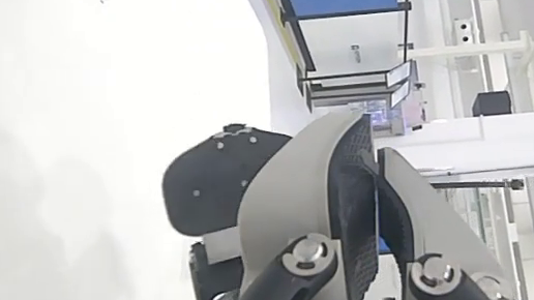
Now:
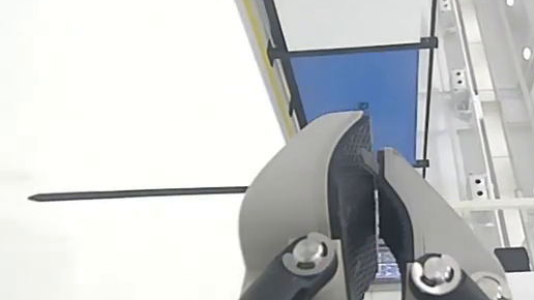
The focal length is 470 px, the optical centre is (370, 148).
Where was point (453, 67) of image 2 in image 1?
out of view
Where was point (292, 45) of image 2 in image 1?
out of view
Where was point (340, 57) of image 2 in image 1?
out of view
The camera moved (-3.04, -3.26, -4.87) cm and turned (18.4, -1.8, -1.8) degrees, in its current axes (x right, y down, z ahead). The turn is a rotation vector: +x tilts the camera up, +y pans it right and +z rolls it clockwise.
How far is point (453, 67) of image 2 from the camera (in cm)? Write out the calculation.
Same point in image 1: out of view, so can't triangulate
Depth by eye ≈ 586.7 cm
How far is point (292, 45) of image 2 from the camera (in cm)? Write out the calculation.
Same point in image 1: out of view, so can't triangulate
Depth by eye ≈ 271.8 cm
